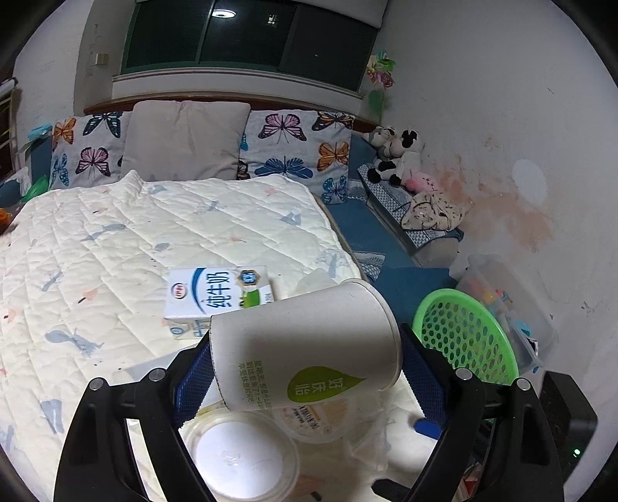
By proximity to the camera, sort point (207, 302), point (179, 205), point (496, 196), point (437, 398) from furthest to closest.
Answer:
point (496, 196), point (179, 205), point (207, 302), point (437, 398)

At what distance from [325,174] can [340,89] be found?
1.109 meters

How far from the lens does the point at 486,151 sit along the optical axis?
0.754 m

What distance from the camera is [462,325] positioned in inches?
15.28

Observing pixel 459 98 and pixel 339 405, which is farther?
pixel 459 98

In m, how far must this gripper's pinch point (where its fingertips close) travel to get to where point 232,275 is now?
0.133

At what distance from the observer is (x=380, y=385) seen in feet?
0.323

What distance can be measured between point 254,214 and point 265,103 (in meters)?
0.962

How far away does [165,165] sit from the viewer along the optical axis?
0.828 meters

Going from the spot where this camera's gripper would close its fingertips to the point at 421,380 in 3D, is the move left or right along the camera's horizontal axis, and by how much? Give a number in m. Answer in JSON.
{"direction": "right", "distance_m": 0.045}

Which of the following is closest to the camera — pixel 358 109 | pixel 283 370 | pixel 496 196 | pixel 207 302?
pixel 283 370

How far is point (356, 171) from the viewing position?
4.233ft

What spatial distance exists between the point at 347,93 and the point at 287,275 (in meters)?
1.938

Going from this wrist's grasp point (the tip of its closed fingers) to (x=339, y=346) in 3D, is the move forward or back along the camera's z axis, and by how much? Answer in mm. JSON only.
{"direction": "back", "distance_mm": 37}

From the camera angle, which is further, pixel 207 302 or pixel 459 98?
pixel 459 98

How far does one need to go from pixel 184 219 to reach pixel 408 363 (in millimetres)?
378

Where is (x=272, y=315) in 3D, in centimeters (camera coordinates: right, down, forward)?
(-1.6, 2.3, 10.3)

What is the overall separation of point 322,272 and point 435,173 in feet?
3.604

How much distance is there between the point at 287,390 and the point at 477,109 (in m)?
1.303

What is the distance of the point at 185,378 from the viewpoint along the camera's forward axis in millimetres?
71

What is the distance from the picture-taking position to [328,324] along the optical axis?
9.8 centimetres

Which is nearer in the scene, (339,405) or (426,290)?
(339,405)

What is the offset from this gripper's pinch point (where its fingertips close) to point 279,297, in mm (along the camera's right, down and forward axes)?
(-35, 7, 155)

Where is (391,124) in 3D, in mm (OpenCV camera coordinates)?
(561, -929, 1340)

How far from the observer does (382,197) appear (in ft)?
3.805

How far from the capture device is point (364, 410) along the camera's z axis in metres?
0.198

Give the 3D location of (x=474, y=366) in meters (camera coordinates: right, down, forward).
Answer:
(0.342, 0.213, 0.366)
